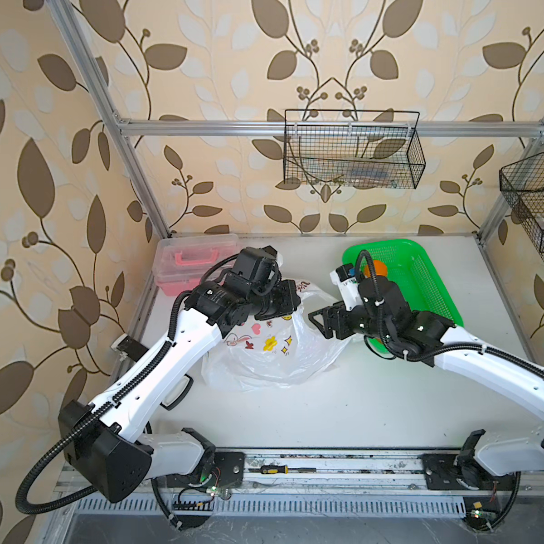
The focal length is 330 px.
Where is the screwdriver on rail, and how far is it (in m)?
(268, 469), 0.745 m
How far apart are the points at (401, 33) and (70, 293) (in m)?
0.99
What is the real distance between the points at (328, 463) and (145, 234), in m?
0.92
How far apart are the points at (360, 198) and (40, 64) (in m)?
0.89
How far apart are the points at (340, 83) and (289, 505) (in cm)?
100.7
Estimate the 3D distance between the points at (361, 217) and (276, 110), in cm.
48.1
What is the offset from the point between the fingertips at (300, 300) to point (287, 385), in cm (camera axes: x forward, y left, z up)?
2.7, 3.0, -20.0
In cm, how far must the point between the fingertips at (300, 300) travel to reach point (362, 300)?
20.9
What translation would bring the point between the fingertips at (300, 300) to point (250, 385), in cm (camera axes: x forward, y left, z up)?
3.0, 11.7, -20.2
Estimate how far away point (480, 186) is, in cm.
110.4
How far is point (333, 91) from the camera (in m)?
0.88
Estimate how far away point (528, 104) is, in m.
0.90
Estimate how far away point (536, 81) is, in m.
0.86
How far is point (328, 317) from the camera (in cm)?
67.1
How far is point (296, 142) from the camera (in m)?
0.97
